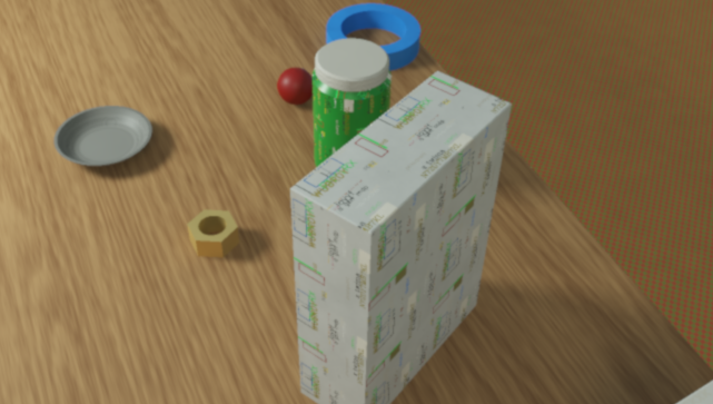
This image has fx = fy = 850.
> What's the depth to the box near (394, 244)? Use millimetres. Tell me briefly.
Around 513 mm.
> In terms of distance from the camera, by what margin does the bowl near (102, 136) exceed the nut near (214, 242)? Use millimetres. Tell me briefly.
Around 126 mm, I think.
> Give the depth of the surface at (46, 158) relative to the camera. Use millimetres. Tell me briefly.
Around 845 mm.
> Based on this photo, what's the distance between the surface at (46, 158) and the nut near (214, 242)? Use millimetres. Tell me briefly.
~224 mm
> Can you tell how far the surface at (339, 116) is from the camera? Use millimetres. Tell me briefly.
764 mm or so.
> I want to know how far the surface at (343, 400) is from the camera. Use millimetres. Tell me briefly.
614 mm or so.
> If you stretched a string from the surface at (343, 400) straight to the box near (394, 244), how long would it be? Use millimetres. Tell me briefly.
Around 159 mm.
> Which sits closer to the camera, the surface at (313, 17) or the surface at (436, 291), in this frame? Tell me briefly.
the surface at (436, 291)
